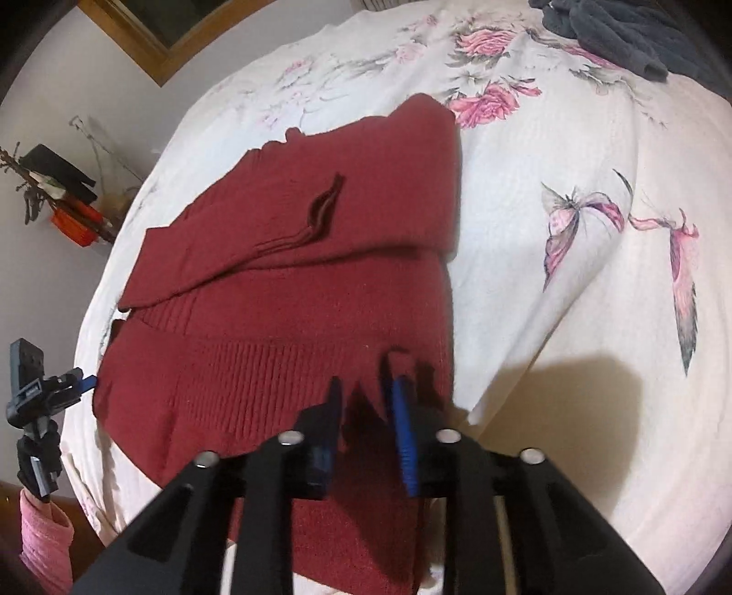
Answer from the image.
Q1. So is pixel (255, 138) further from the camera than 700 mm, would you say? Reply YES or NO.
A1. NO

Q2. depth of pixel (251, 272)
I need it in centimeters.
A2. 23.3 cm

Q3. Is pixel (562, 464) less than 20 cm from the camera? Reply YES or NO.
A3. YES

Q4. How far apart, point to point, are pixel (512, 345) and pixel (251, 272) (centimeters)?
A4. 21.2 cm

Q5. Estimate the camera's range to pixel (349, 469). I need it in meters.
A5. 0.124 m

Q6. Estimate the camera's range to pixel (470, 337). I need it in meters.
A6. 0.140 m

